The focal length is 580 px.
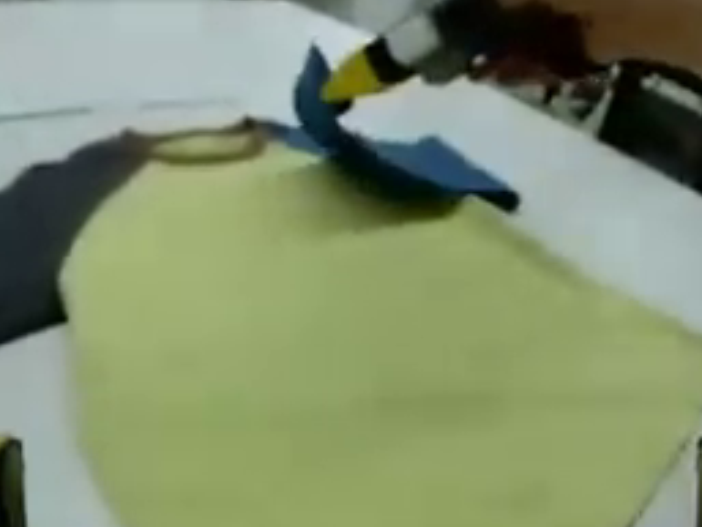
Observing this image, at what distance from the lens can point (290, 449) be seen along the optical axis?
0.236m

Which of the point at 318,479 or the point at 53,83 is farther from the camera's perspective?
the point at 53,83

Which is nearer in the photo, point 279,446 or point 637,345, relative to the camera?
point 279,446

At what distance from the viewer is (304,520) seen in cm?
20.7

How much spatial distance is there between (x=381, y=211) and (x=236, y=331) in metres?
0.178

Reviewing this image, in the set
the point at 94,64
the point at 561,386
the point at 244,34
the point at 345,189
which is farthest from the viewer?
the point at 244,34

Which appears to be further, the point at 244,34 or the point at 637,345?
the point at 244,34

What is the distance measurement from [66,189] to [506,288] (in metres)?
0.308

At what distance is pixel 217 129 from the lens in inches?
19.39

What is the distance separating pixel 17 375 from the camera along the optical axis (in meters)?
0.234

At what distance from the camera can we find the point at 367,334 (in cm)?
31.2

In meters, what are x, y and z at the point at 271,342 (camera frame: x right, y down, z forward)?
(-0.040, 0.041, 0.292)

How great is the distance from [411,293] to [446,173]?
192 mm

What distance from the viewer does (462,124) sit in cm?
67.0

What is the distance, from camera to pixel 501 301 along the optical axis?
0.362 meters

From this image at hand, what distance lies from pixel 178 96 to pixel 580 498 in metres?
0.522

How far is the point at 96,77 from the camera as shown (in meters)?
0.574

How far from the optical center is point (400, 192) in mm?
462

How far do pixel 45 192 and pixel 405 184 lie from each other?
278mm

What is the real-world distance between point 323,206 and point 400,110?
0.978ft

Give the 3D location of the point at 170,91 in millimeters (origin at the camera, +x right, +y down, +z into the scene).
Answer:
(-193, -180, 577)

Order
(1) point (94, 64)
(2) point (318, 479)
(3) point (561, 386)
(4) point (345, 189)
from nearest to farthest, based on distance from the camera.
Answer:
(2) point (318, 479) → (3) point (561, 386) → (4) point (345, 189) → (1) point (94, 64)

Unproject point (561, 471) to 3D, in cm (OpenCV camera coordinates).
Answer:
(9.7, 9.9, 24.7)
